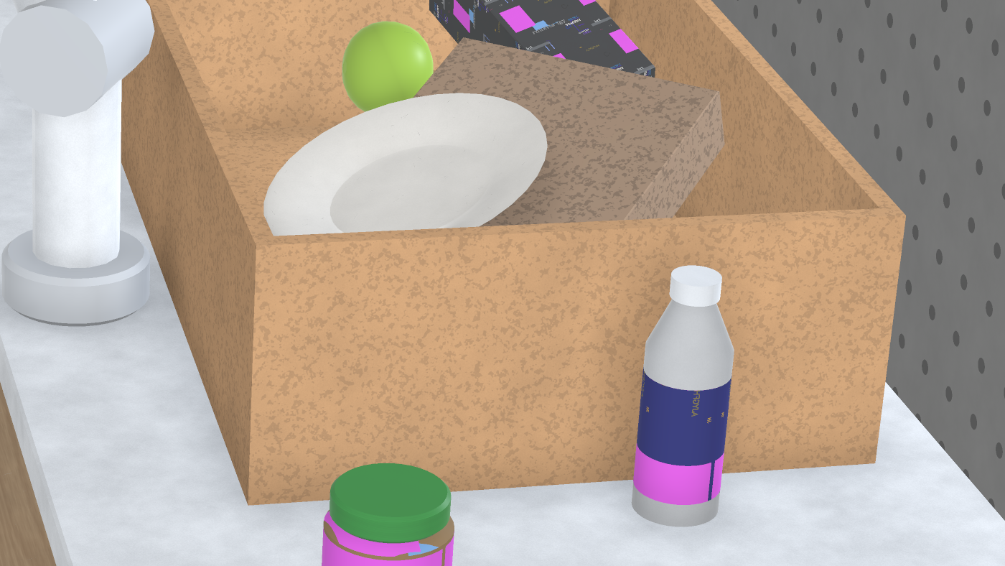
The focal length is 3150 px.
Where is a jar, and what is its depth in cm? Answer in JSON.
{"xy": [388, 518], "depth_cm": 156.8}
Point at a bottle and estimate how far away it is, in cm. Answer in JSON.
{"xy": [684, 405], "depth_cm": 186.1}
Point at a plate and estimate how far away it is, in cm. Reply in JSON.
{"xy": [410, 168], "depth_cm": 202.1}
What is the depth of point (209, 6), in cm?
237.6
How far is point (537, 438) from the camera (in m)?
1.917
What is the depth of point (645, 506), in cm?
189.8
